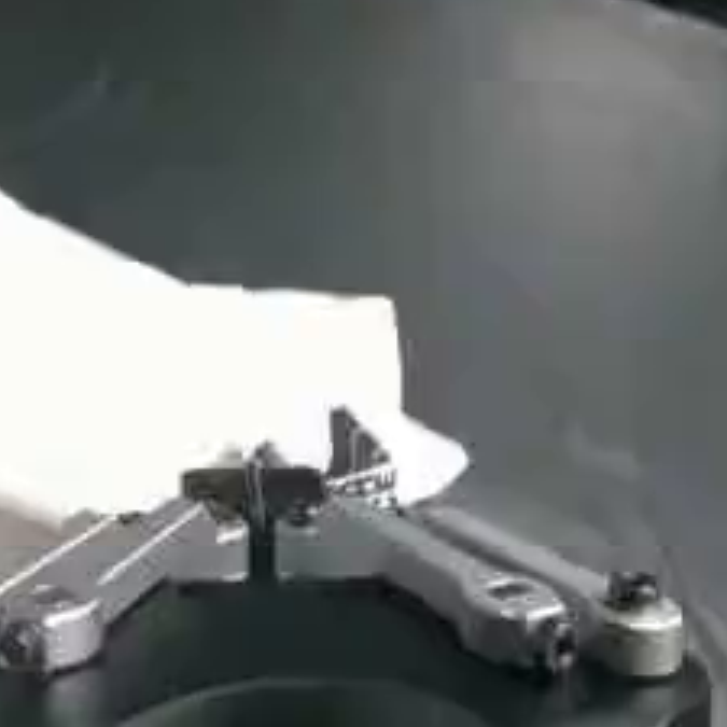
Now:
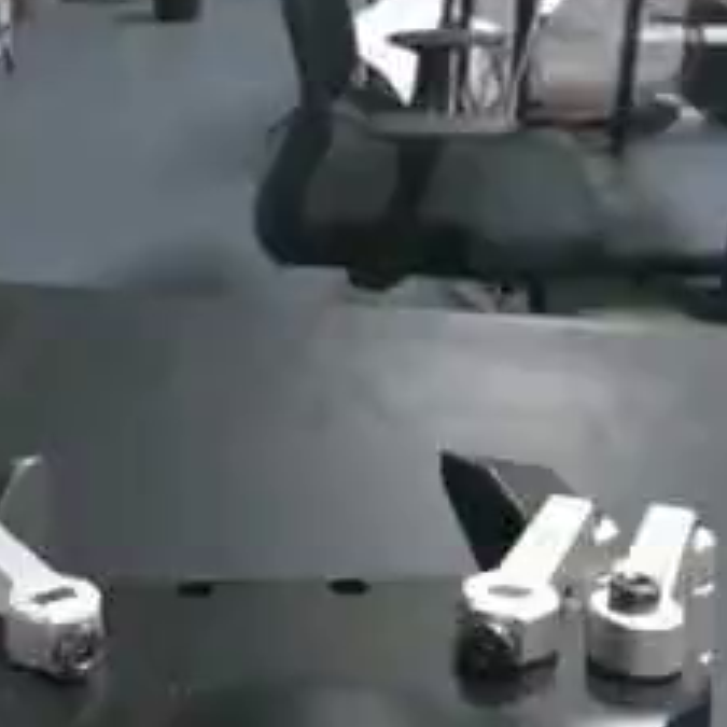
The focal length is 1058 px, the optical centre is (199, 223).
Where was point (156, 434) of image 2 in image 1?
[257, 47]
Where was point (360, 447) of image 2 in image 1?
[472, 116]
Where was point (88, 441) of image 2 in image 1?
[183, 36]
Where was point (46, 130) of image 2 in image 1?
out of view
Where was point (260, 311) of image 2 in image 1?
out of view
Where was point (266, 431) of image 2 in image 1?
[375, 73]
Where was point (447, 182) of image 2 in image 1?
out of view
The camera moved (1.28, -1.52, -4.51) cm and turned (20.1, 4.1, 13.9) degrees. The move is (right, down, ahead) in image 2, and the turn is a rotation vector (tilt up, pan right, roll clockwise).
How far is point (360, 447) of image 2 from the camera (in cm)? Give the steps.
In image 1: (472, 116)
Lens distortion: small
Corrected for the turn = (472, 116) rotated by (-20.1, -4.1, -13.9) degrees = (408, 434)
Parallax in x = 408 - 360 = 48 px
Pixels from centre = 408 - 199 = 209 px
Depth = (focal length * move right - pixels from centre * move ahead) / parallax = (1058 * 1.28 - 209 * (-4.51)) / 48 = (1354.24 - (-942.59)) / 48 = 2296.83 / 48 = 47.9 cm
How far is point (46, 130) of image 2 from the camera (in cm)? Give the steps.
In image 1: out of view, so can't triangulate
Estimated depth ≈ 373.3 cm
